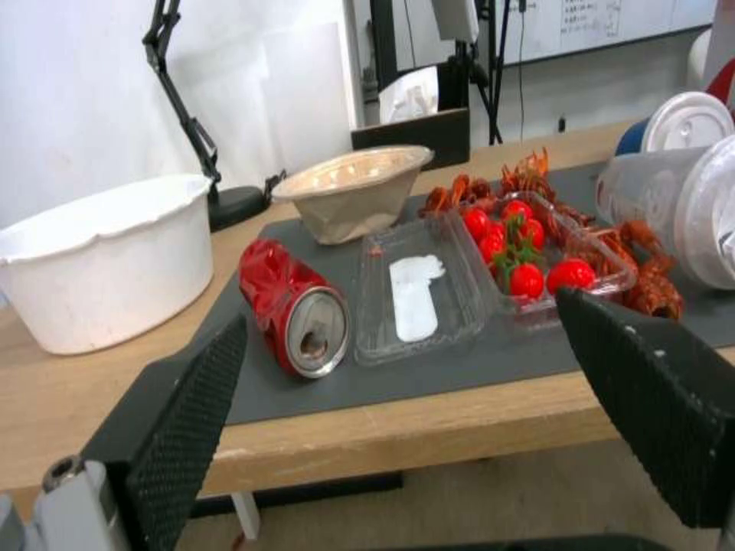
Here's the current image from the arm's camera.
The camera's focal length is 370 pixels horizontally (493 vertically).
The spot at (338,141) vs the spot at (566,76): is the first one nearer the camera?
yep
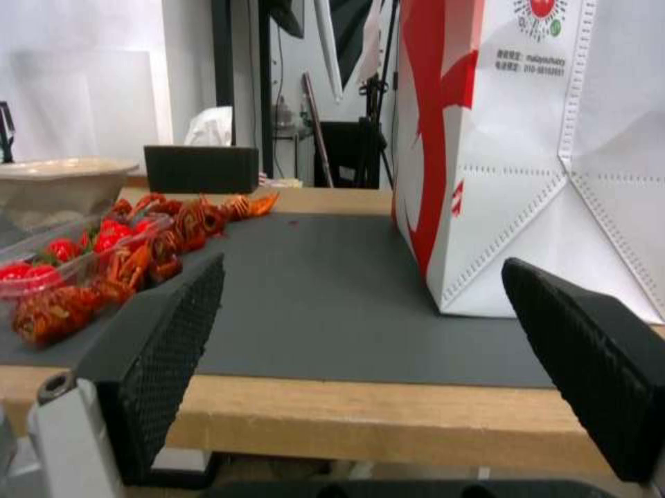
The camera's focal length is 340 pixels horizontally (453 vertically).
The spot at (373,395) vs the spot at (333,62): is the first one nearer the camera?
yep
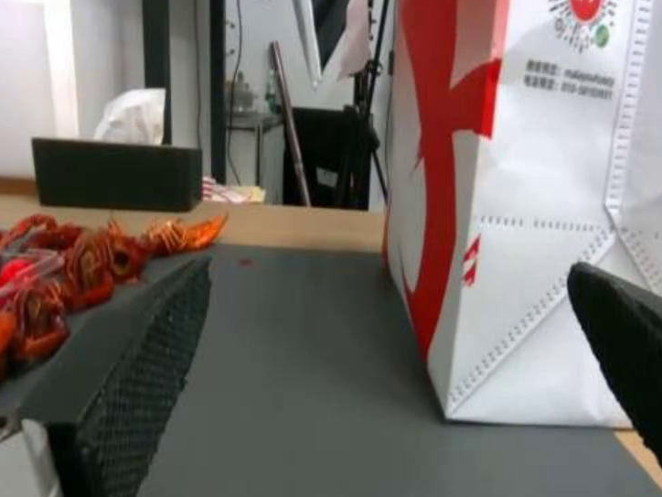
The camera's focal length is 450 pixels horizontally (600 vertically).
The spot at (44,70) vs the spot at (425,411): is the first one nearer the camera?
nope
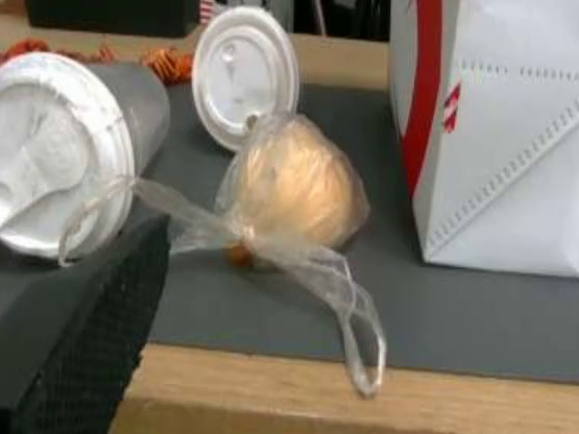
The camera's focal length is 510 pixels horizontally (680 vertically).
The spot at (384,430) vs the spot at (493,111): is the first one nearer the camera?
yep
